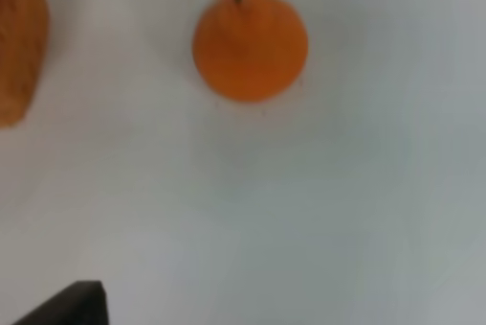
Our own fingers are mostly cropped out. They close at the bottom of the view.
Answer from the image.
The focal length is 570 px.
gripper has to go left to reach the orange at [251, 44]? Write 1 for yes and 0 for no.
1

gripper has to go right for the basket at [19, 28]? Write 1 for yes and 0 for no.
0

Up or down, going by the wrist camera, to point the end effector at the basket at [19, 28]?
up

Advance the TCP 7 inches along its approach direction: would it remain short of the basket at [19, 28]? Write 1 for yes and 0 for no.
1

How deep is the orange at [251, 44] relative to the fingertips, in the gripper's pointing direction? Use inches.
11.6 inches

